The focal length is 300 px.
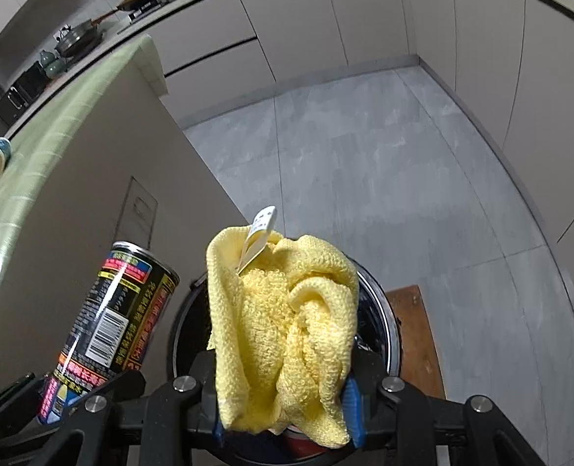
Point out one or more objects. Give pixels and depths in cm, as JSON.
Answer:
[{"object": "bin", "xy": [384, 303], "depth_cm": 25.4}, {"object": "yellow cloth", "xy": [283, 333], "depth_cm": 9.5}, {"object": "grey floor", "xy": [357, 146], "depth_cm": 130.3}, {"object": "white tag", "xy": [261, 230], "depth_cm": 10.5}, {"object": "wooden board", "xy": [416, 343], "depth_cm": 43.1}]

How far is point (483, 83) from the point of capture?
90.4cm

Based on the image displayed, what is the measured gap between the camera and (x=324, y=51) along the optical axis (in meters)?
1.475

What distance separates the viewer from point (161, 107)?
55.6 centimetres

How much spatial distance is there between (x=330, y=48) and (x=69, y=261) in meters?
1.672

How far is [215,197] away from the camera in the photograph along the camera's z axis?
29.30 inches

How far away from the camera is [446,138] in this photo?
1.182 metres

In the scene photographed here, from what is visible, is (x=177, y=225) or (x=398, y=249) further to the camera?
(x=398, y=249)

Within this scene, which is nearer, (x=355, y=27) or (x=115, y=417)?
(x=115, y=417)

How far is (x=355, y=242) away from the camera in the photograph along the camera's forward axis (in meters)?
1.059

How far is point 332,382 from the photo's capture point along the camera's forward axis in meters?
0.082

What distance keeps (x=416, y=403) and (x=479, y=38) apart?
125.2 centimetres

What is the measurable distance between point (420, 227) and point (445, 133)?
543 millimetres

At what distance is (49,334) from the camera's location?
21.4 centimetres

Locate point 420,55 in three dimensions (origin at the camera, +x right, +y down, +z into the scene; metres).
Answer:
(0.770, -1.040, 1.402)

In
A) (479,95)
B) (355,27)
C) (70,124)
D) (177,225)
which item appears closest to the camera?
(70,124)

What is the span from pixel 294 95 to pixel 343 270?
1.789 m

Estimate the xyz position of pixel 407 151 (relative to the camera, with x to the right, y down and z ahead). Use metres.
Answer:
(0.524, -0.358, 1.205)
